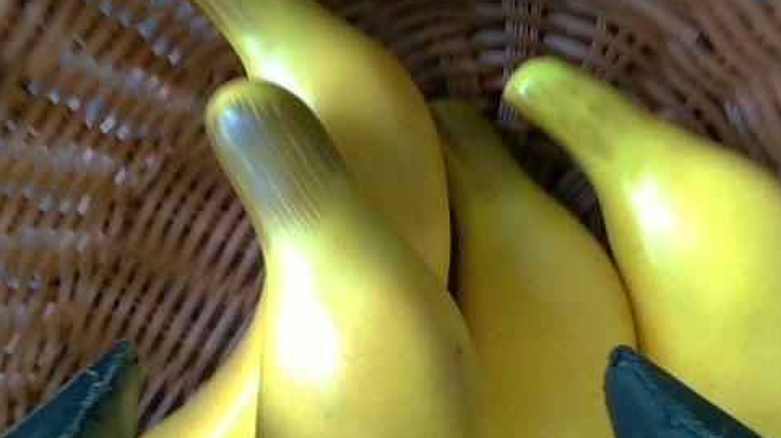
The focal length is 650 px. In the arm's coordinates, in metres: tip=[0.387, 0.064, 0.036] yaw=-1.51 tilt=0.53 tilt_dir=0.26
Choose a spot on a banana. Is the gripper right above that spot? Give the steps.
Banana: at (729, 263)
Spot straight below the gripper: (371, 362)
Error right in the picture ≈ 0.067 m
Error up in the picture ≈ 0.015 m
Picture right, in the arm's axes = (cos(yaw), sin(yaw)) = (cos(-1.51), sin(-1.51)) = (0.061, -0.998)
Picture up, in the arm's axes = (-sin(yaw), cos(yaw)) = (0.998, 0.061)
Move = error right × picture right + error up × picture up = 0.067 × (0.061, -0.998) + 0.015 × (0.998, 0.061) = (0.019, -0.066) m
Target = tip + move = (0.387, 0.064) + (0.019, -0.066) = (0.406, -0.002) m
Distance to move = √(0.019² + (-0.066)²) = 0.069 m
Lined up (within 0.02 m)? 0.069 ≥ 0.02, so no
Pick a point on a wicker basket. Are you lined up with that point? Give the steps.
Wicker basket: at (30, 211)
Spot straight below the gripper: (371, 362)
Error right in the picture ≈ -0.084 m
Error up in the picture ≈ 0.022 m
Picture right, in the arm's axes = (cos(yaw), sin(yaw)) = (cos(-1.51), sin(-1.51)) = (0.061, -0.998)
Picture up, in the arm's axes = (-sin(yaw), cos(yaw)) = (0.998, 0.061)
Move = error right × picture right + error up × picture up = -0.084 × (0.061, -0.998) + 0.022 × (0.998, 0.061) = (0.017, 0.085) m
Target = tip + move = (0.387, 0.064) + (0.017, 0.085) = (0.404, 0.149) m
Distance to move = √(0.017² + 0.085²) = 0.087 m
Lined up (within 0.02 m)? 0.087 ≥ 0.02, so no
